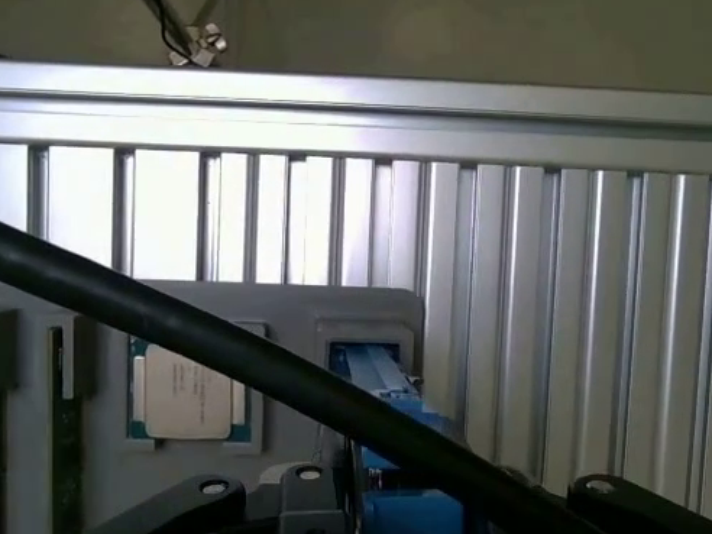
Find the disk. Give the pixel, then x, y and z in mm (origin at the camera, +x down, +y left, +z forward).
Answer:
(414, 526), at (52, -12, 112)

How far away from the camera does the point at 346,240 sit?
0.880 ft

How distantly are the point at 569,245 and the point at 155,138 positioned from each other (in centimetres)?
20.1

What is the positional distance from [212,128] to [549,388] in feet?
0.661

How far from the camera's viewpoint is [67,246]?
0.260 m

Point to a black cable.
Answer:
(243,350)

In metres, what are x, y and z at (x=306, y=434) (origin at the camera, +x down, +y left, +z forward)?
(0.078, 0.023, 0.260)

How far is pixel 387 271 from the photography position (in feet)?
0.883

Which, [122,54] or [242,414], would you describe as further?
[122,54]

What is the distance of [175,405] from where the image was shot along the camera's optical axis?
24.3 cm

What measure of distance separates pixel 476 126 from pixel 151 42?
39.17 inches

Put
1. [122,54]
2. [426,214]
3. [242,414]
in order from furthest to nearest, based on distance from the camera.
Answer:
[122,54]
[426,214]
[242,414]

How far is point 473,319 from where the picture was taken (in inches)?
10.65

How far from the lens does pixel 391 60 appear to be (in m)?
1.095

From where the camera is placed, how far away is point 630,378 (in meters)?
0.275

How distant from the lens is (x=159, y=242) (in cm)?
26.3

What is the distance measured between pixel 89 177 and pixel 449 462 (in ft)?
0.776

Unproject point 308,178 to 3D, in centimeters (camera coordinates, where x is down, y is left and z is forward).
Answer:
(-4.1, 2.2, 26.7)

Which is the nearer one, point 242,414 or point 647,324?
point 242,414
